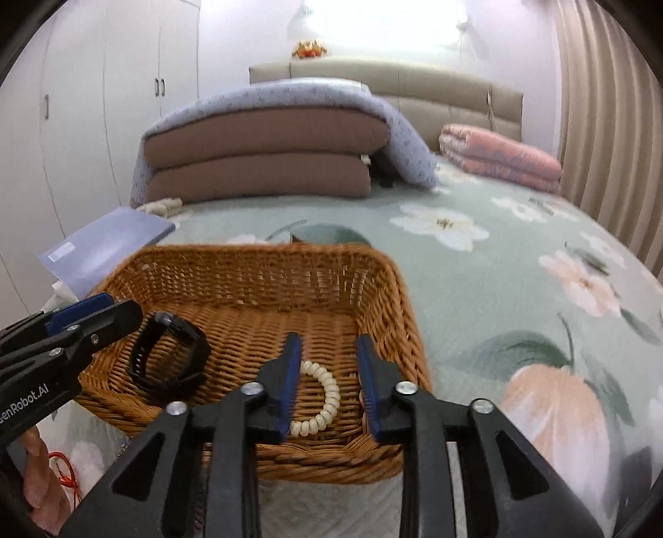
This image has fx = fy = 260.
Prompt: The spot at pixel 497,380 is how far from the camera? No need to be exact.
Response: The spot at pixel 497,380 lies at roughly 17 cm from the camera.

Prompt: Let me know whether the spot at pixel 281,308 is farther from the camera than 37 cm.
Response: nope

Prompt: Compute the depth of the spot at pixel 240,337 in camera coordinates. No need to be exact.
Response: The z-distance from the camera to the spot at pixel 240,337 is 21 cm.

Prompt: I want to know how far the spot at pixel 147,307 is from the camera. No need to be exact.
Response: The range from the camera to the spot at pixel 147,307 is 23 cm.

